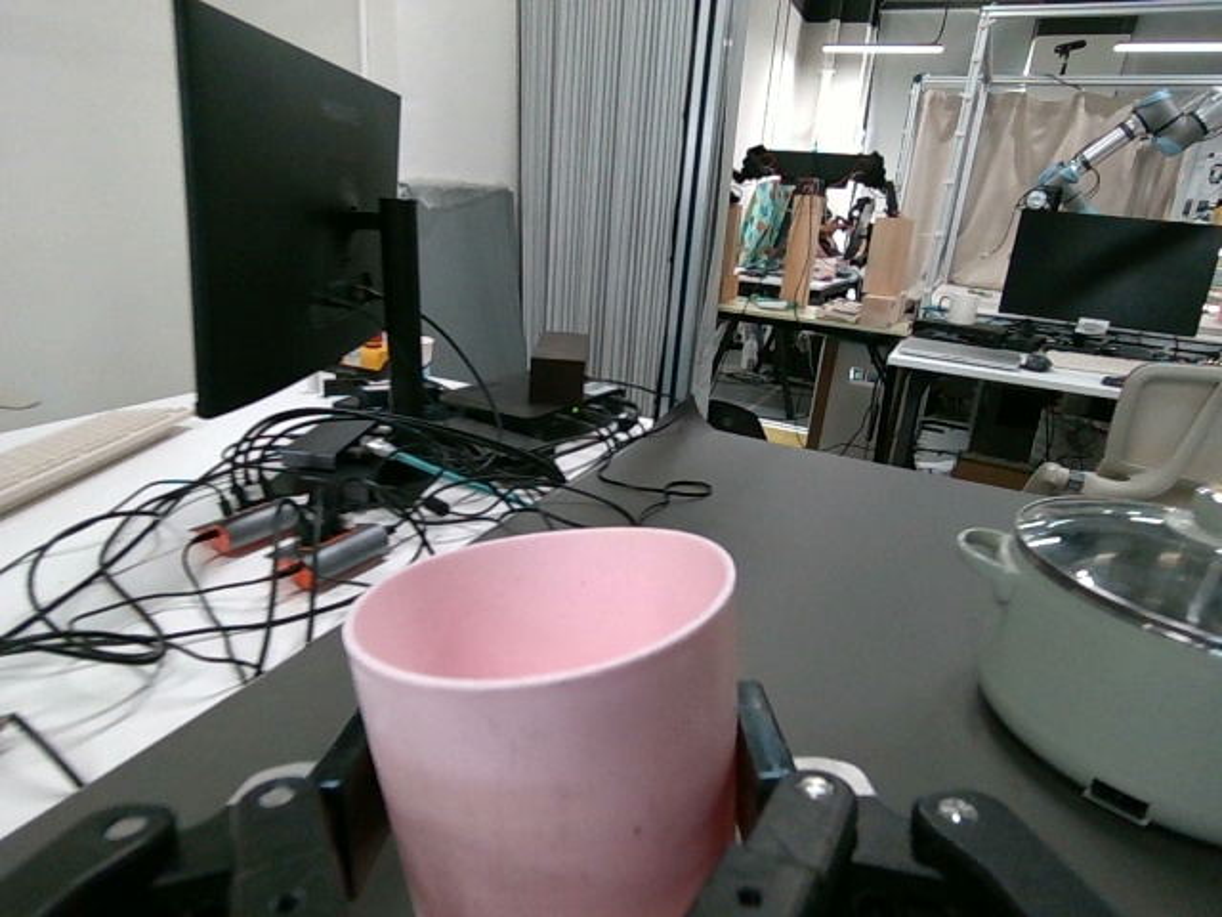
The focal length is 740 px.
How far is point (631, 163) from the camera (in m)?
2.285
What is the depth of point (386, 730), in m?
0.113
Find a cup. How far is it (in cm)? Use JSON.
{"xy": [547, 709], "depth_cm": 10.3}
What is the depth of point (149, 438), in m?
0.979
